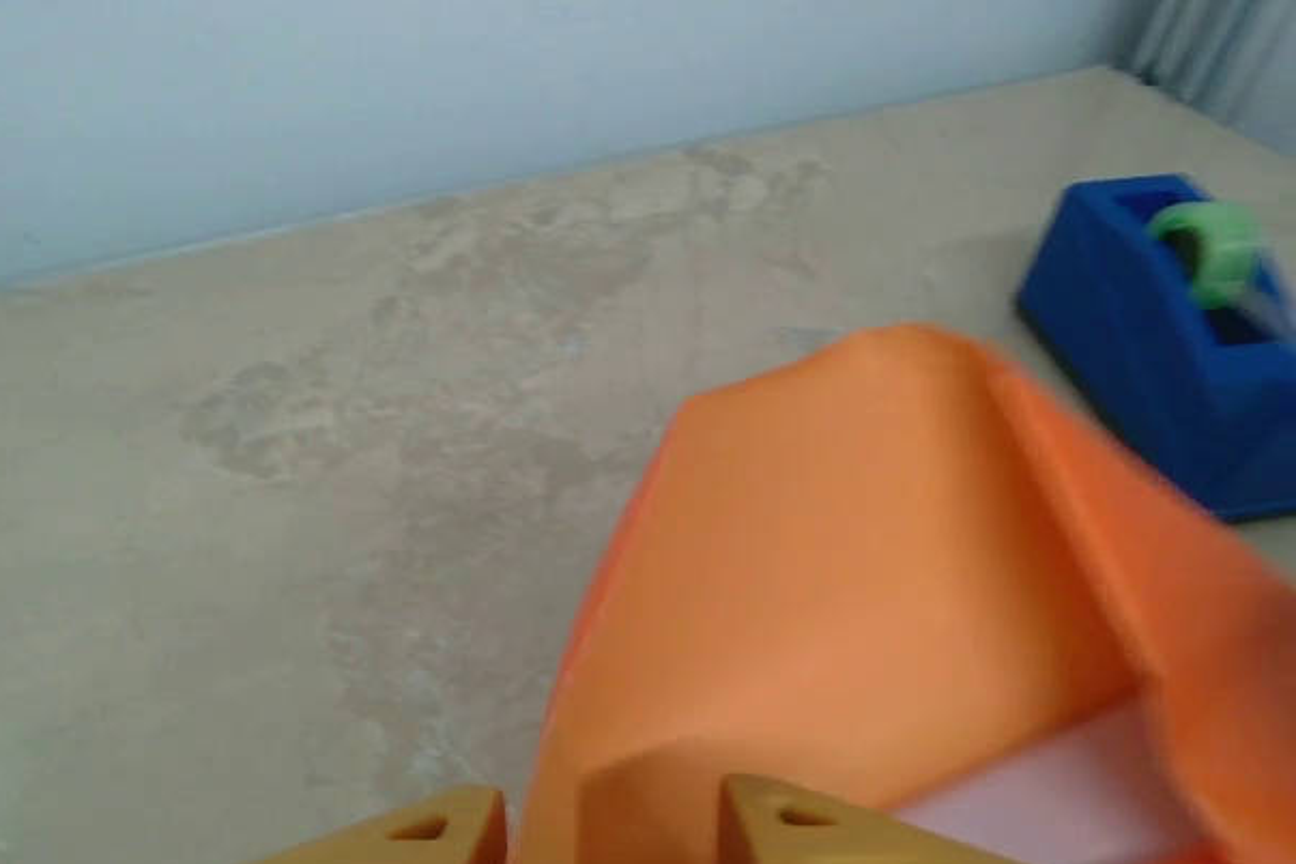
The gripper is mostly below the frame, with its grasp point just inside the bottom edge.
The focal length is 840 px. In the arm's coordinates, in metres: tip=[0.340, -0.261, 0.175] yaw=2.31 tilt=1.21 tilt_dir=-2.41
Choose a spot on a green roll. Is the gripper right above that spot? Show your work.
Green roll: at (1213, 250)
Spot straight below the gripper: (616, 855)
Gap right in the picture ≈ 0.238 m
Gap up in the picture ≈ 0.267 m
Picture right, in the arm's axes = (cos(yaw), sin(yaw)) = (cos(2.31), sin(2.31)) = (-0.674, 0.739)
Picture up, in the arm's axes = (-sin(yaw), cos(yaw)) = (-0.739, -0.674)
Move = gap right · picture right + gap up · picture up = 0.238 · (-0.674, 0.739) + 0.267 · (-0.739, -0.674) = (-0.358, -0.004) m
New position = tip + move = (0.340, -0.261) + (-0.358, -0.004) = (-0.018, -0.265) m
Distance to move = √((-0.358)² + (-0.004)²) = 0.358 m
Lined up (within 0.02 m)? 0.358 ≥ 0.02, so no
